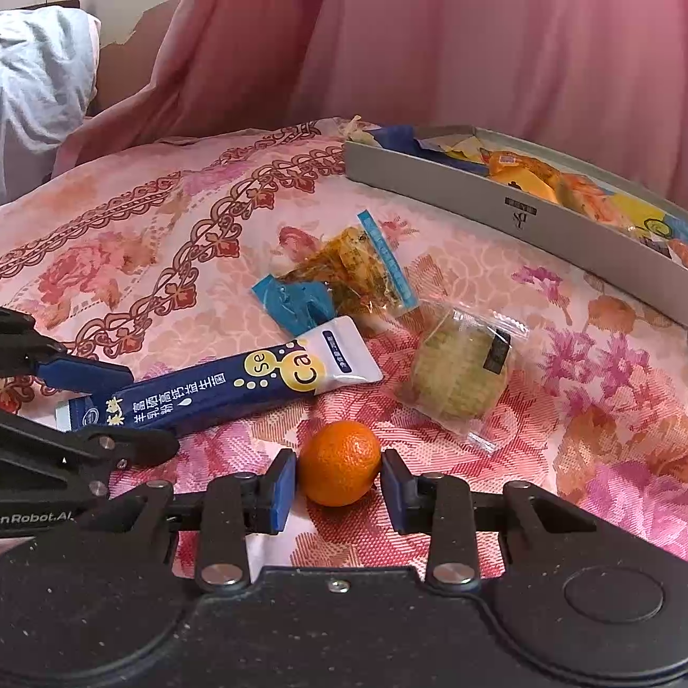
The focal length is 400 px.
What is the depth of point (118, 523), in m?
0.072
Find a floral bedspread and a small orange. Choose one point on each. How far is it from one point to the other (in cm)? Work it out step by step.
Floral bedspread: pixel (138, 256), depth ≈ 29.1 cm
Small orange: pixel (341, 459), depth ≈ 13.5 cm
Gap across the image ≈ 20.8 cm
Depth gap = 29.1 − 13.5 = 15.6 cm
Straight-line distance = √(gap across the image² + depth gap²) = √(20.8² + 15.6²) = 26.0 cm
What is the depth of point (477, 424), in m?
0.197
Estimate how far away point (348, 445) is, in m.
0.137
